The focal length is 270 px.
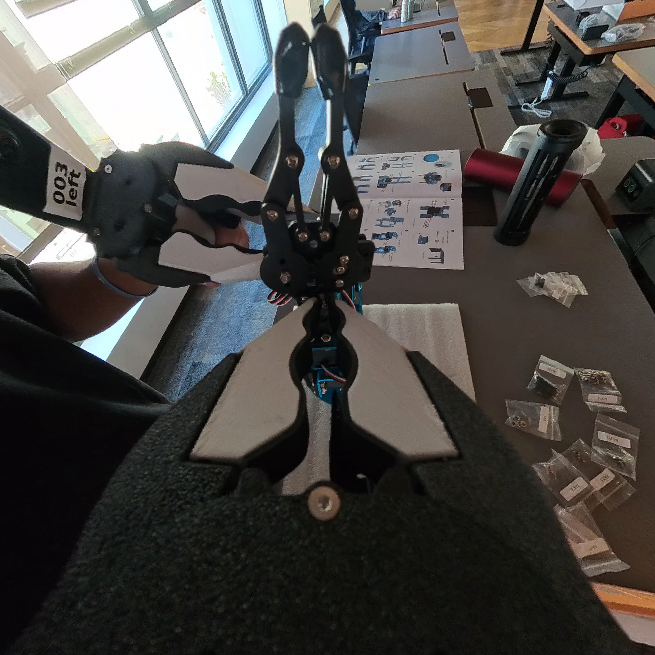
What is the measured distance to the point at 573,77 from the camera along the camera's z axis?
2.41 meters

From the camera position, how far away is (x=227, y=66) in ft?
9.58

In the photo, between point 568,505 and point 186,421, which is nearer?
point 186,421

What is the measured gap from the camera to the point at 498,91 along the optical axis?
5.040 feet

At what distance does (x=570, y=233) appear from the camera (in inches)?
19.75

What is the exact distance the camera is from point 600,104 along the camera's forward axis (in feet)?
8.67

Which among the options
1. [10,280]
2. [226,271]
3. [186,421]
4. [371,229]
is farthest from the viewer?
[371,229]

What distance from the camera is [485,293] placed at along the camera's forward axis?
459 millimetres

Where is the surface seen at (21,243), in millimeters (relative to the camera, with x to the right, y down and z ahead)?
(-1445, -397, 1298)

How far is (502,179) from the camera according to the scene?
0.57m

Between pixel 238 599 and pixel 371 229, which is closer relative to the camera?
pixel 238 599

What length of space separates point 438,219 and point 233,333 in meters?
1.53

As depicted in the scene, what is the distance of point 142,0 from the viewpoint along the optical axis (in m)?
1.86

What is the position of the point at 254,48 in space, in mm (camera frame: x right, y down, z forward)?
(-913, -3481, 3430)

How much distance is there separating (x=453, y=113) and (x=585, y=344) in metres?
1.62

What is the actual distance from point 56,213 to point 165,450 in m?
0.19

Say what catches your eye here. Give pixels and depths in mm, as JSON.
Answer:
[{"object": "open instruction booklet", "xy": [418, 212], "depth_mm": 589}, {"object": "white foam sheet", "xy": [425, 336], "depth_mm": 429}, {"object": "upright black cylinder", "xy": [531, 184], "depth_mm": 421}, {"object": "red tube", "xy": [496, 170], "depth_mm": 565}]

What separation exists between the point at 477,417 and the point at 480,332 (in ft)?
1.32
